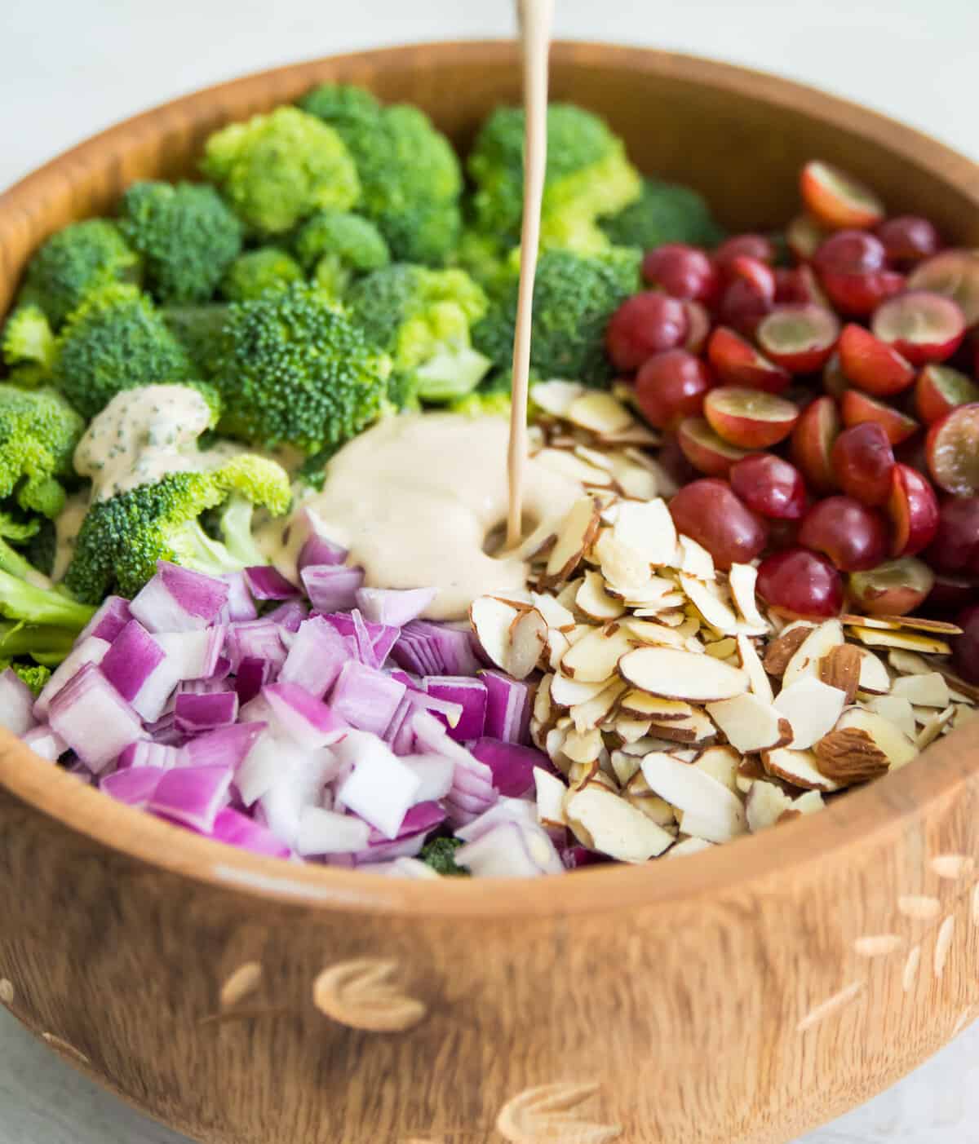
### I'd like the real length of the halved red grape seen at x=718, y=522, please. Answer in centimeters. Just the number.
1.9

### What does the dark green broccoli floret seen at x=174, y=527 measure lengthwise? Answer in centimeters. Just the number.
4.5

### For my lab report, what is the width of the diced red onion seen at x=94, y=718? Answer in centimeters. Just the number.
1.5

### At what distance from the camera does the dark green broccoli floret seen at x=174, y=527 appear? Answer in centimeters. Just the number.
36.4

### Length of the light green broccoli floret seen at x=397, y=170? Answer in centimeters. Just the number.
4.5

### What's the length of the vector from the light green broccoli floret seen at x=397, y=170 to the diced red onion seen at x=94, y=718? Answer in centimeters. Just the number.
16.3

